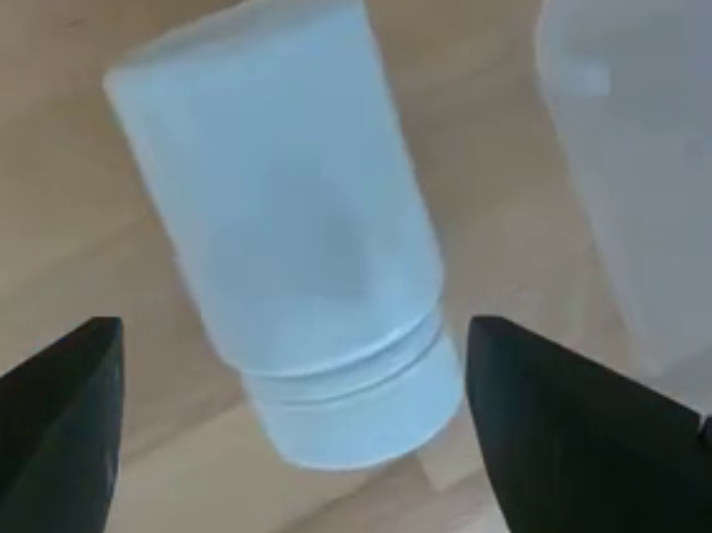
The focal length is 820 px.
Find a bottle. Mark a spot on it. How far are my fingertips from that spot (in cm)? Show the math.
Where the fingertips would meet: at (316, 361), depth ≈ 10.9 cm
Bottle: at (250, 96), depth ≈ 10.7 cm
Ahead = object depth - fingertip depth = 10.7 - 10.9 = -0.2 cm
Right of the fingertips ≈ -0.9 cm
Down from the fingertips ≈ -3.5 cm
Straight-line distance = sqrt(ahead^2 + right^2 + down^2) = sqrt((-0.2)^2 + (-0.9)^2 + (-3.5)^2) = 3.6 cm
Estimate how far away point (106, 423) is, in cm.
9.0
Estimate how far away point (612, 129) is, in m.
0.159
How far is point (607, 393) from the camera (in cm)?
8.4
